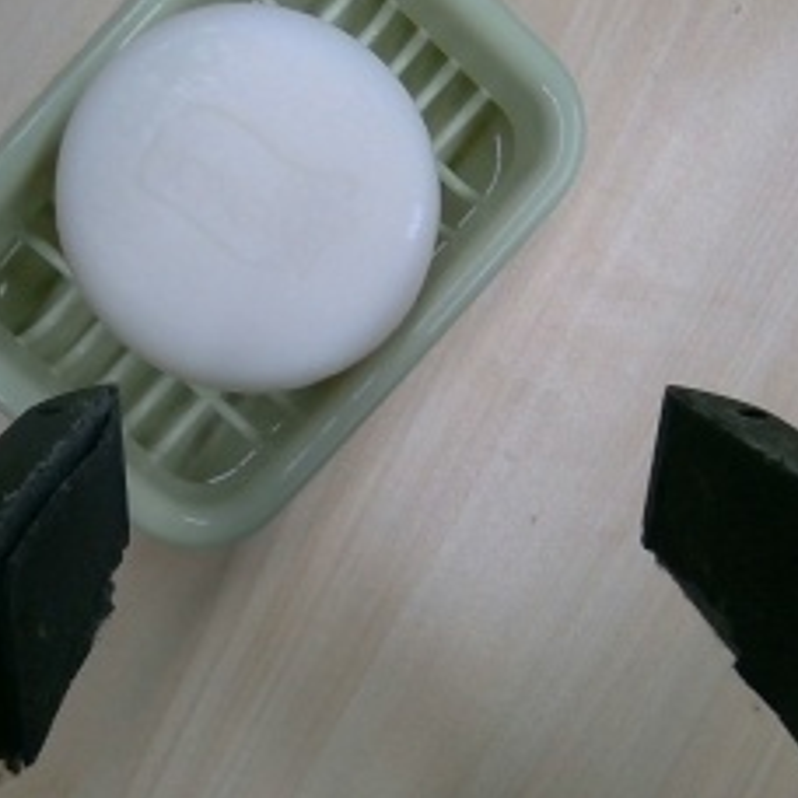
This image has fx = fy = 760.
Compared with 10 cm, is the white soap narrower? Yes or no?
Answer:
yes
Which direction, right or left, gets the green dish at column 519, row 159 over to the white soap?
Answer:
left
